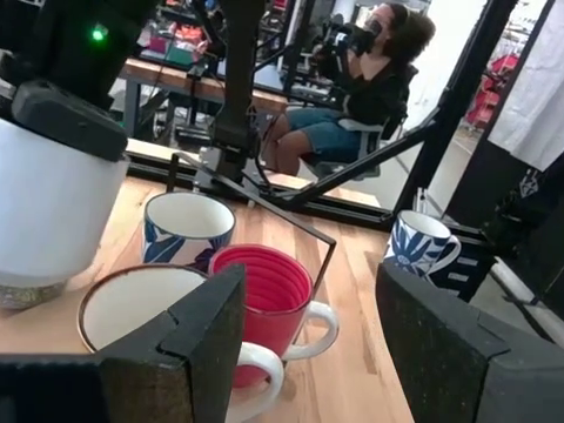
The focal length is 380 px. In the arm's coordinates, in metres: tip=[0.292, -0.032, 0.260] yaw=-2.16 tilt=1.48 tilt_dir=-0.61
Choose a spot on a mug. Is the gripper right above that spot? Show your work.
Mug: at (15, 201)
Where the gripper would land: below the image
Gap right in the image ≈ -0.144 m
Gap up in the image ≈ 0.094 m
Image right, in the arm's axes = (cos(yaw), sin(yaw)) = (cos(-2.16), sin(-2.16)) = (-0.556, -0.831)
Image up, in the arm's axes = (-sin(yaw), cos(yaw)) = (0.831, -0.556)
Move = gap right * image right + gap up * image up = -0.144 * (-0.556, -0.831) + 0.094 * (0.831, -0.556) = (0.158, 0.067) m
Goal = tip + move = (0.292, -0.032) + (0.158, 0.067) = (0.450, 0.035) m
Length of the move = sqrt(0.158^2 + 0.067^2) = 0.172 m
Lined up (within 0.02 m)? 0.172 >= 0.02, so no
